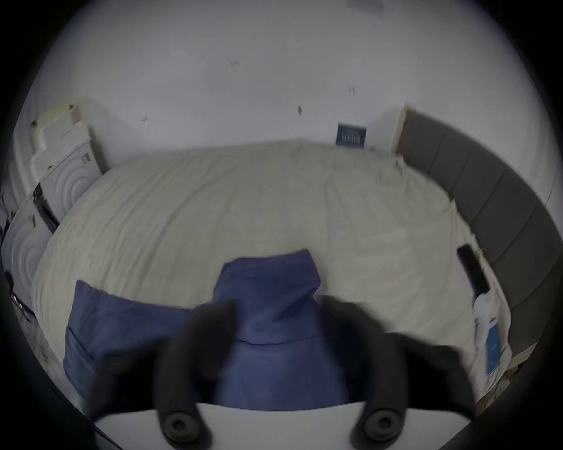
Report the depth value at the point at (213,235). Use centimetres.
Approximately 34.8 centimetres

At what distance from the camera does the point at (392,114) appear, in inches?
Approximately 27.1 inches

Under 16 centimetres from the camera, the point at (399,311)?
No

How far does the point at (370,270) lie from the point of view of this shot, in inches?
Approximately 11.3 inches

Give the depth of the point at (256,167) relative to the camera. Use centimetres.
Approximately 57.6 centimetres

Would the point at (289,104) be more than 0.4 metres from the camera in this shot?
Yes

